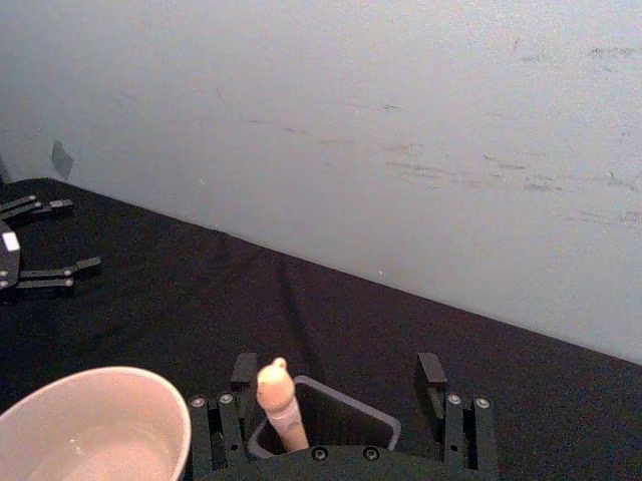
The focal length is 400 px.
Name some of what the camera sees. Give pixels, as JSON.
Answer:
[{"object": "stirring spoon", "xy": [281, 398]}]

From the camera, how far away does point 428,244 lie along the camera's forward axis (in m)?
0.462

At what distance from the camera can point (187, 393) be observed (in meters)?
0.357

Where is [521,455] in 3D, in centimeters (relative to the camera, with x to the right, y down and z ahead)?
(16.6, 17.6, 31.9)

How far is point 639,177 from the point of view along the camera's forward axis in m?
0.341

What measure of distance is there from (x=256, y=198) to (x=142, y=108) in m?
0.216

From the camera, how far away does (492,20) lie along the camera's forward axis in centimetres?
33.8

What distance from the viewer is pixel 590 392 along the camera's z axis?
1.221 ft

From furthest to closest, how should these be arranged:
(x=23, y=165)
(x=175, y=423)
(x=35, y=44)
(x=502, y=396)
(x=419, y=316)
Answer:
(x=23, y=165)
(x=35, y=44)
(x=419, y=316)
(x=502, y=396)
(x=175, y=423)

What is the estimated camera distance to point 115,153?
0.643m

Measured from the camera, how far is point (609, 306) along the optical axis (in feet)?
1.313

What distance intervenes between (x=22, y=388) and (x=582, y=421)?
501mm

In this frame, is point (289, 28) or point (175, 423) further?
point (289, 28)

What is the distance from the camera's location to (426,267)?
1.564ft

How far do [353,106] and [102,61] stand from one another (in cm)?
39.2

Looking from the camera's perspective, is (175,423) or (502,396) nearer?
(175,423)

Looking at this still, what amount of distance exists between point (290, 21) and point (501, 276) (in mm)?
360

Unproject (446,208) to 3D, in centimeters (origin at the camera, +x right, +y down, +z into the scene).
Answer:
(14.1, -3.5, 43.3)
